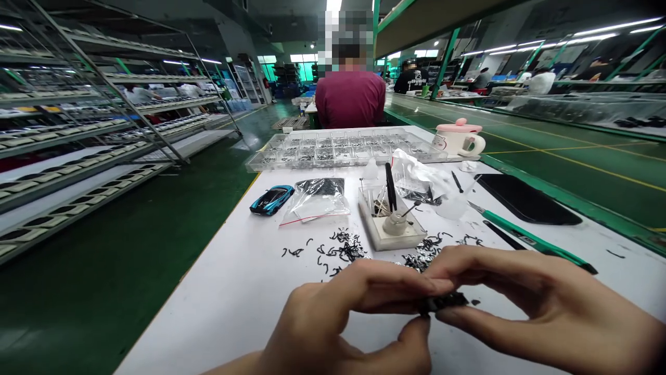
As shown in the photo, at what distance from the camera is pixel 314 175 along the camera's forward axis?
16.33 inches

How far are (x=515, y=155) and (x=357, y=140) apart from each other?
485 mm

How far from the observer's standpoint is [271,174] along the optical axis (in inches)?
16.67

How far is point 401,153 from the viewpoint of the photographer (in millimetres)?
314

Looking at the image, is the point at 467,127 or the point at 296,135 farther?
the point at 296,135

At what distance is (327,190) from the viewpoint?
334mm

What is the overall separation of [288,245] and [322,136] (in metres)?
0.54

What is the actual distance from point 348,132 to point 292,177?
1.214 ft

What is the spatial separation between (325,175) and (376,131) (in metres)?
0.37

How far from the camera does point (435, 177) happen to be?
0.31m

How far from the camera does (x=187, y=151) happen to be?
1961mm

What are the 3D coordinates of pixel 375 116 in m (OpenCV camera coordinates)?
(0.224, -0.582, 1.026)

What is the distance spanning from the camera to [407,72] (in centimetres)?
232.2

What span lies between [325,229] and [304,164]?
0.838ft

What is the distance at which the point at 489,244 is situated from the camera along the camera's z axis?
0.24m

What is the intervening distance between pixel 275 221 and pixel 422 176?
0.28 meters

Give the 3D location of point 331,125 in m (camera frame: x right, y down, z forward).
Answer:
(-0.054, -0.527, 1.064)

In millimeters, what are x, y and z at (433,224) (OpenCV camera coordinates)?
(151, 80, 268)

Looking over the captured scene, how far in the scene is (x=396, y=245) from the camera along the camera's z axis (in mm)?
214
